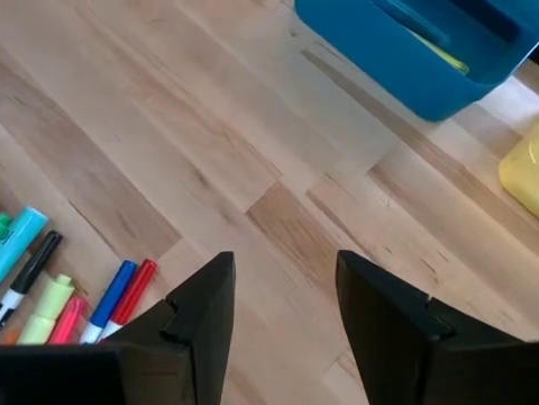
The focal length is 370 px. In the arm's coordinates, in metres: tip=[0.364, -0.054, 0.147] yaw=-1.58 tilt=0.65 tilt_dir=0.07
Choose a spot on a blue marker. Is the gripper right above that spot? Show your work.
Blue marker: at (7, 251)
Where the gripper would land: (279, 292)
Offset right in the image ≈ -0.191 m
Offset up in the image ≈ 0.025 m
Image right, in the arm's axes = (cos(yaw), sin(yaw)) = (cos(-1.58), sin(-1.58)) = (-0.009, -1.000)
Image up, in the arm's axes = (-sin(yaw), cos(yaw)) = (1.000, -0.009)
Move = offset right × image right + offset up × image up = -0.191 × (-0.009, -1.000) + 0.025 × (1.000, -0.009) = (0.027, 0.191) m
Goal = tip + move = (0.364, -0.054) + (0.027, 0.191) = (0.391, 0.137) m
Length of the move = √(0.027² + 0.191²) = 0.193 m
Lined up (within 0.02 m)? 0.193 ≥ 0.02, so no
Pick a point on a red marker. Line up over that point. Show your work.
Red marker: at (127, 305)
Where the gripper would land: (279, 292)
Offset right in the image ≈ -0.106 m
Offset up in the image ≈ -0.010 m
Image right, in the arm's axes = (cos(yaw), sin(yaw)) = (cos(-1.58), sin(-1.58)) = (-0.009, -1.000)
Image up, in the arm's axes = (-sin(yaw), cos(yaw)) = (1.000, -0.009)
Move = offset right × image right + offset up × image up = -0.106 × (-0.009, -1.000) + (-0.010) × (1.000, -0.009) = (-0.009, 0.106) m
Goal = tip + move = (0.364, -0.054) + (-0.009, 0.106) = (0.355, 0.052) m
Length of the move = √((-0.009)² + 0.106²) = 0.106 m
Lined up before moving (within 0.02 m)? 0.106 ≥ 0.02, so no
